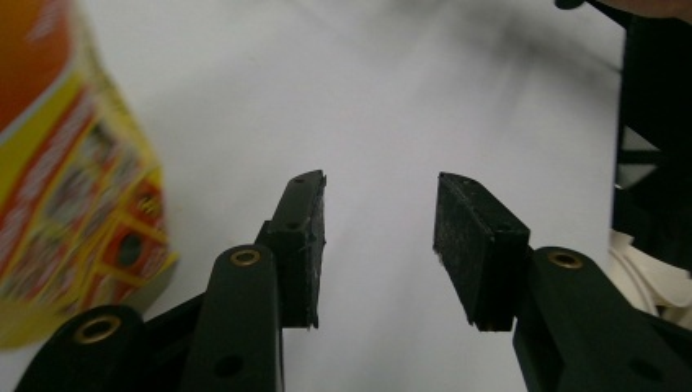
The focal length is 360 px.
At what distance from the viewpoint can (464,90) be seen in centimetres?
27.0

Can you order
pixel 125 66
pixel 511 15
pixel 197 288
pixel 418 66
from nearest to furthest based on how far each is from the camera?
pixel 197 288 < pixel 125 66 < pixel 418 66 < pixel 511 15

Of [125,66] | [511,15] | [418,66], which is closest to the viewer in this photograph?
[125,66]

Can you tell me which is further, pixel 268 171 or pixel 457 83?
pixel 457 83

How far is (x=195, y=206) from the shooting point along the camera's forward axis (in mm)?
168

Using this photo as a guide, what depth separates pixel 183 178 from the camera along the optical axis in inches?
6.77

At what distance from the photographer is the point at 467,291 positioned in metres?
0.084

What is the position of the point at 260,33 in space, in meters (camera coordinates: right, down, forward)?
(-0.055, -0.105, 0.227)

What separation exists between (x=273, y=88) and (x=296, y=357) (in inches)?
5.83

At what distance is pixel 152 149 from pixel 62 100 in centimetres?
10.6

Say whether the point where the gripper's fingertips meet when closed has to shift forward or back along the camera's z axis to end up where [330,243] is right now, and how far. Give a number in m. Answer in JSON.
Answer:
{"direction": "forward", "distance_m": 0.071}

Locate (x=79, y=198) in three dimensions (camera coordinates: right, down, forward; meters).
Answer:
(-0.067, 0.001, 0.089)

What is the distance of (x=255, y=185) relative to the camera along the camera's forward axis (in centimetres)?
18.3

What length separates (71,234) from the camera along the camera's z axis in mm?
92

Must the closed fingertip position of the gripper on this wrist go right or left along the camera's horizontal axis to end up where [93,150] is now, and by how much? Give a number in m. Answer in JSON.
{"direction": "left", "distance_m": 0.072}

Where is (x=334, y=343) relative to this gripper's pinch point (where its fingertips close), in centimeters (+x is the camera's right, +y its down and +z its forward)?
(-1.6, 6.6, 5.1)

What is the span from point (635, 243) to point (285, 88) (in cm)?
34.0

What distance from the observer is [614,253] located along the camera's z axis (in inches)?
9.94

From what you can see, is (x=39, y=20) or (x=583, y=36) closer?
(x=39, y=20)

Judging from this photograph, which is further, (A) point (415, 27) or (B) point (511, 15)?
(B) point (511, 15)

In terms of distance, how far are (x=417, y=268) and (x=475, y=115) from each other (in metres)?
0.134

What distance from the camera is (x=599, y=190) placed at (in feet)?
0.894

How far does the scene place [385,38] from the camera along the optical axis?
0.266 meters

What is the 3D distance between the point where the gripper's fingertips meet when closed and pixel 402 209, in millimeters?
98

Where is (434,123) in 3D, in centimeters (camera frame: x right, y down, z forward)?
(6.1, -5.0, 24.5)

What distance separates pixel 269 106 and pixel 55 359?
17.4 cm

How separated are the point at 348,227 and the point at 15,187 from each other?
13.9 centimetres
